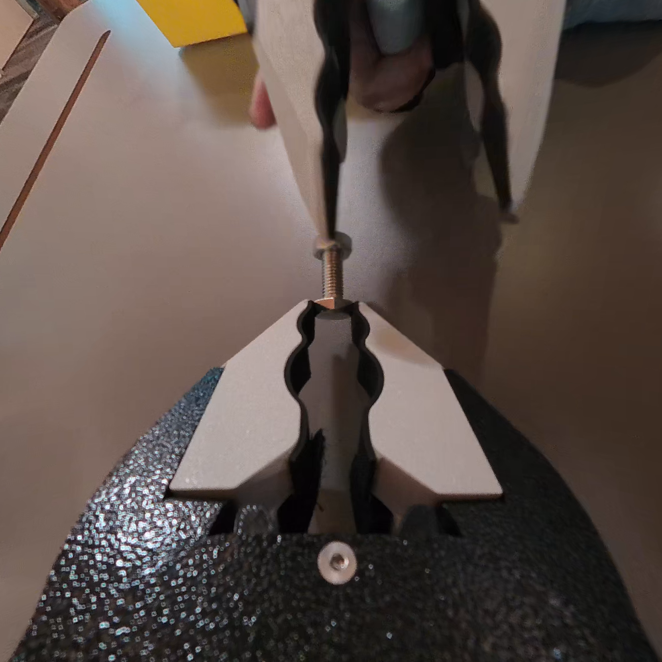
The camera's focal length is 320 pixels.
greater camera distance (pixel [114, 410], pixel [242, 493]) ... pixel [114, 410]
nearer the camera, pixel [474, 328] or pixel [124, 403] ... pixel [474, 328]
pixel [257, 306] camera depth ... 18.8 centimeters
pixel [149, 312] range from camera ... 21.9 centimeters
sensor-to-pixel [60, 362] distance ... 23.3 centimeters
